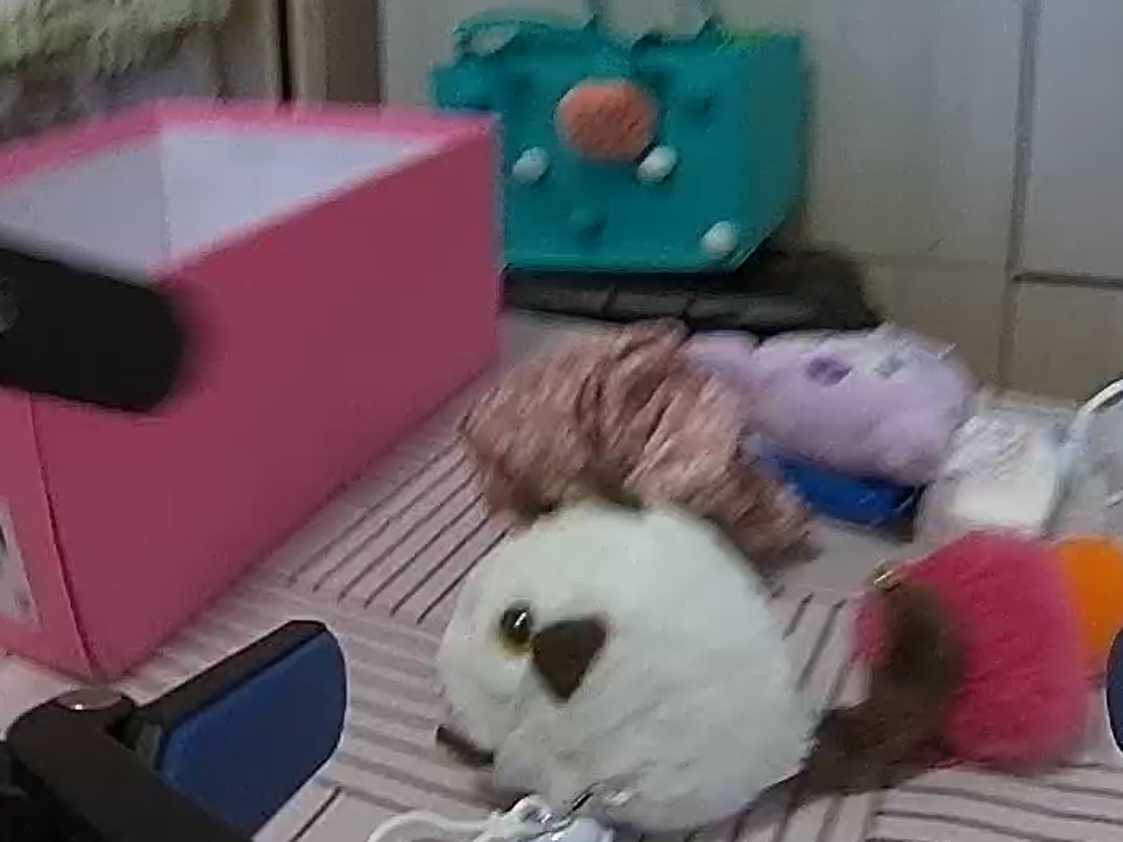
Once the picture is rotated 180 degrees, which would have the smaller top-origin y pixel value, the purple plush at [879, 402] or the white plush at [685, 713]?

the white plush

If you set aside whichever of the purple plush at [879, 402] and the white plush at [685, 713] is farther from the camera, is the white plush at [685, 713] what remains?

yes

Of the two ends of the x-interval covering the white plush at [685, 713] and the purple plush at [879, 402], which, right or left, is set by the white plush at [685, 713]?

left

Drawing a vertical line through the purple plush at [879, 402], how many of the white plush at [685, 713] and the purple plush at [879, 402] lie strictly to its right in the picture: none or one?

none

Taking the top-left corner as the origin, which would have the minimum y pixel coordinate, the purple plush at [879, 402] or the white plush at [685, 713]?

the purple plush

